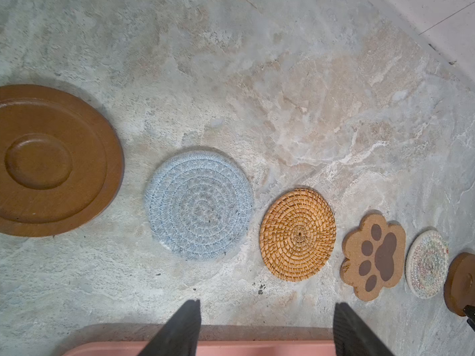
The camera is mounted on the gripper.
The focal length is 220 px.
which of the round rattan coaster at pixel (297, 237) and the round crochet coaster at pixel (199, 188) does the camera see from farther away -> The round rattan coaster is the farther one.
is the round rattan coaster at pixel (297, 237) over 8 centimeters wide
Write 1 for yes and 0 for no. -> 1
Estimate depth: the paw-shaped cork coaster at pixel (373, 245). -> It's about 31.8 centimeters away.
